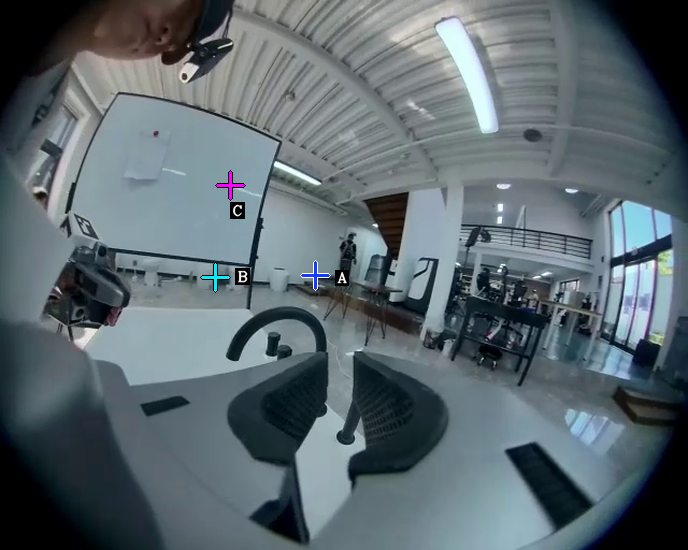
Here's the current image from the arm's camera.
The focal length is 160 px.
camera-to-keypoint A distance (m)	5.22
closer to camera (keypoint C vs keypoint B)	keypoint C
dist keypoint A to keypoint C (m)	4.46
